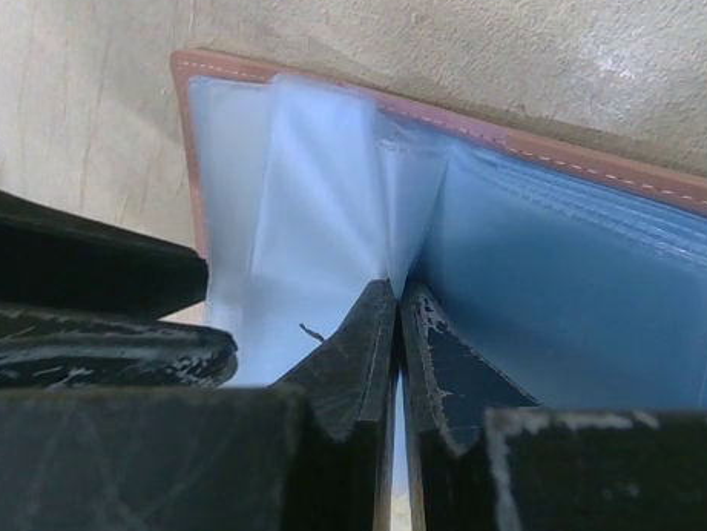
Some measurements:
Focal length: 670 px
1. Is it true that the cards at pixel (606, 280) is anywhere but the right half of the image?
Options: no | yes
no
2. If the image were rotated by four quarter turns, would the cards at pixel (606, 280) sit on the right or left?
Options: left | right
right
